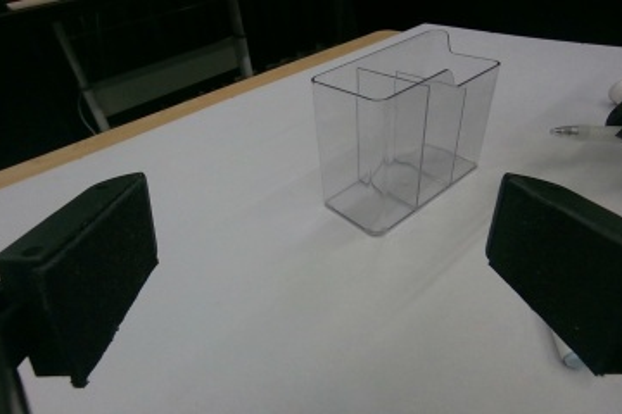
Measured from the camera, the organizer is 21.1cm away.
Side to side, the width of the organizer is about 13.4cm.
